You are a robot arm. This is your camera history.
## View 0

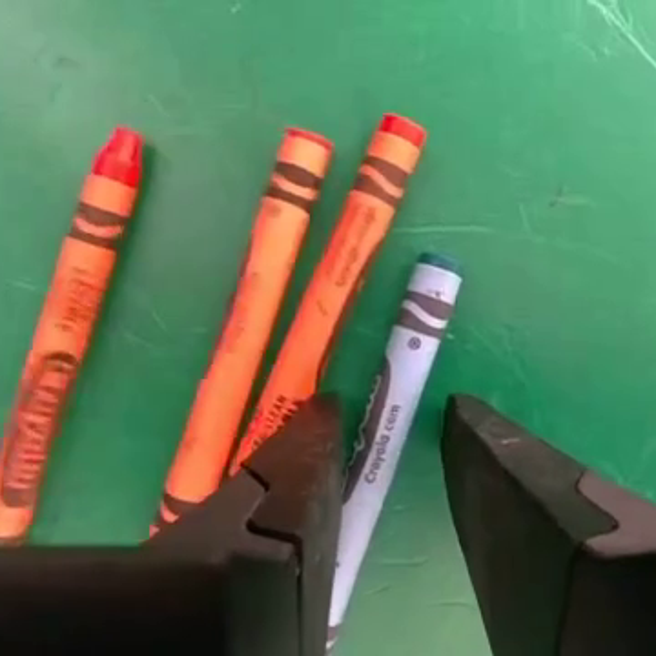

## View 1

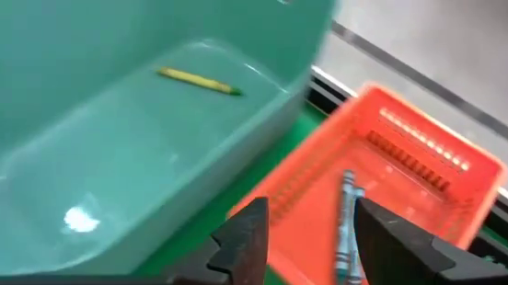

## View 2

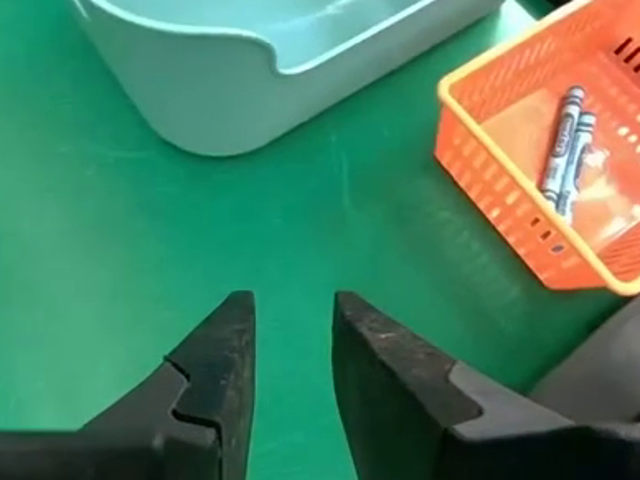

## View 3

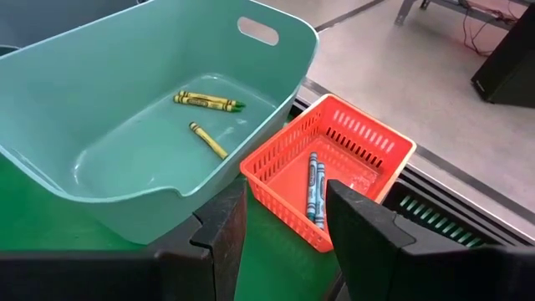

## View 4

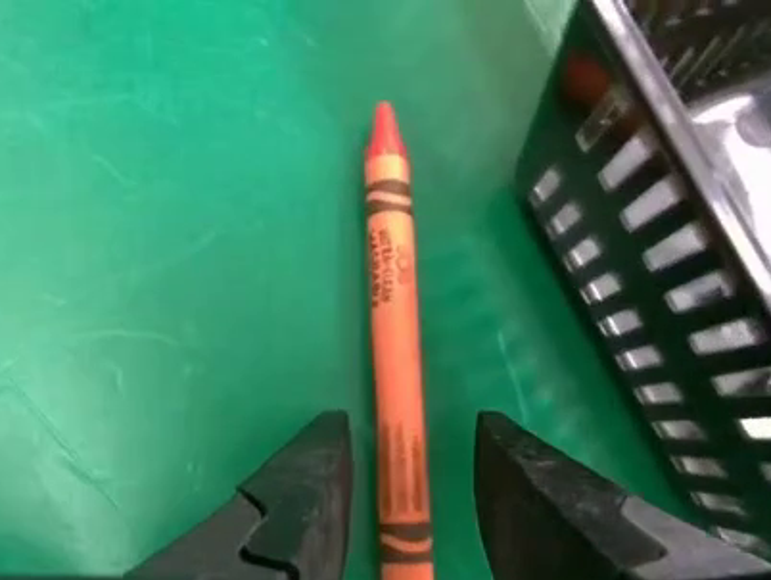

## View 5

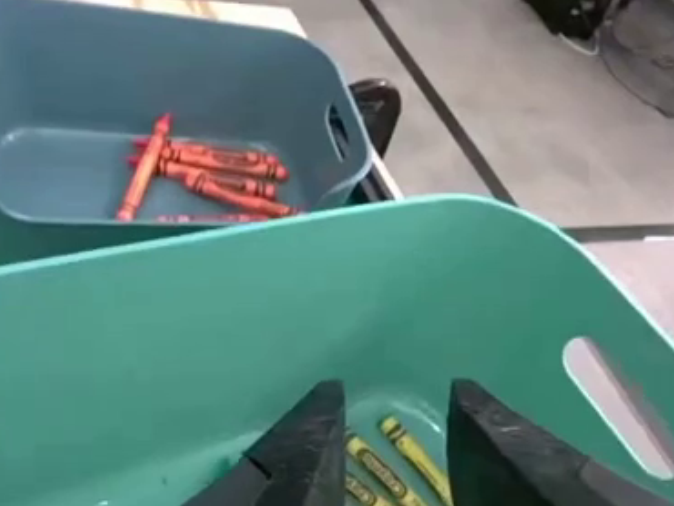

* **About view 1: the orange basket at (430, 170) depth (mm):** 238
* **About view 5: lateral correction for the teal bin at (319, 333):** left
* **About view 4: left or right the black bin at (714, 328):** right
